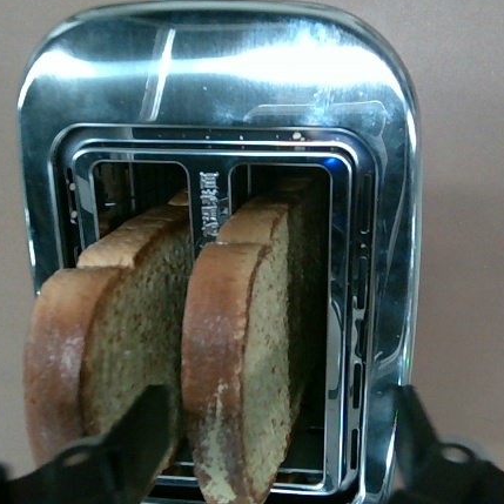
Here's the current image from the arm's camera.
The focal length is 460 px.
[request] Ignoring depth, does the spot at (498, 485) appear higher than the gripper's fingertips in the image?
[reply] No
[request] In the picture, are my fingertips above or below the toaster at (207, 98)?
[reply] Below
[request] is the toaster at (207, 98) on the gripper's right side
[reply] No
